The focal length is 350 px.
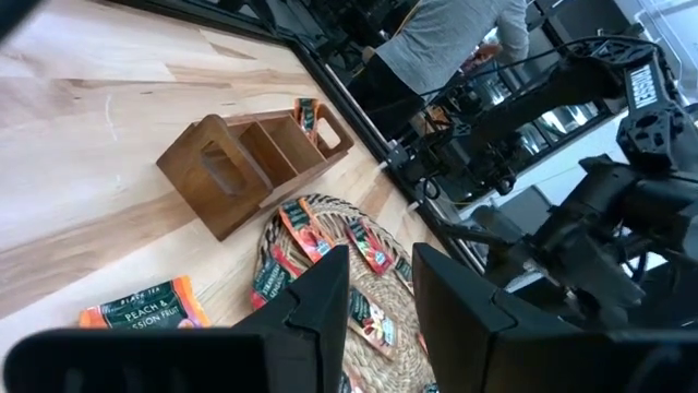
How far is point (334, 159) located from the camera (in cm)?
42.1

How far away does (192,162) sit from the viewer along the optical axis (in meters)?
0.26

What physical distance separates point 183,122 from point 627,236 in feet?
1.41

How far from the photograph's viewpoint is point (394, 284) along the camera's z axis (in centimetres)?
45.6

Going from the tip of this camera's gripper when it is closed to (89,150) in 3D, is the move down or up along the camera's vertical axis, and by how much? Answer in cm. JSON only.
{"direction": "up", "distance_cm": 5.2}

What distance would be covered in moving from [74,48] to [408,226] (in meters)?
0.54

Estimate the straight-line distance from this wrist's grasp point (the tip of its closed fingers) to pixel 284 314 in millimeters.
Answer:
51

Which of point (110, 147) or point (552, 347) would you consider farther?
point (110, 147)

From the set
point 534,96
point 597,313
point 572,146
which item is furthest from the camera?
point 572,146

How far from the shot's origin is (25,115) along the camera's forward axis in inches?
8.25

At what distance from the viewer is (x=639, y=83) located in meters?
0.44

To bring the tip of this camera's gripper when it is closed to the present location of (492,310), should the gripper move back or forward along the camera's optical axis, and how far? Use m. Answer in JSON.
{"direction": "back", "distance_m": 0.045}

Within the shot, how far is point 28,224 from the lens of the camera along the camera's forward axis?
7.05 inches

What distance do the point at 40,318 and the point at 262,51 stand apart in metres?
0.52

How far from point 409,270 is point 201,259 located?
13.15 inches

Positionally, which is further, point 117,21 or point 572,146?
point 572,146

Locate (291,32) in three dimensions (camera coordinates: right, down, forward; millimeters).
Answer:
(-123, -348, 729)

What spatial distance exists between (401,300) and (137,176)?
0.33 metres

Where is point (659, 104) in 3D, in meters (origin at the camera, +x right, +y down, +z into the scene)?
(0.339, -0.106, 0.385)

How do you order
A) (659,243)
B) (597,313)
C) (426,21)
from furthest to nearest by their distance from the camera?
(426,21), (597,313), (659,243)

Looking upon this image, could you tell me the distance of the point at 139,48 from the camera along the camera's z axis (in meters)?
0.33

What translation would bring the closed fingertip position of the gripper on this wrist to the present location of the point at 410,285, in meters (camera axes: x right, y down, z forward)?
(0.072, 0.099, 0.379)

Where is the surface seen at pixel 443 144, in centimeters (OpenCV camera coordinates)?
(18.4, -11.1, 70.8)

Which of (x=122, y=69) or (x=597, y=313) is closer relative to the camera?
(x=122, y=69)

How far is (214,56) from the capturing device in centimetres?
44.5

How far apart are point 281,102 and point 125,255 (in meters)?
0.37

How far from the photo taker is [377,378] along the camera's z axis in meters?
0.32
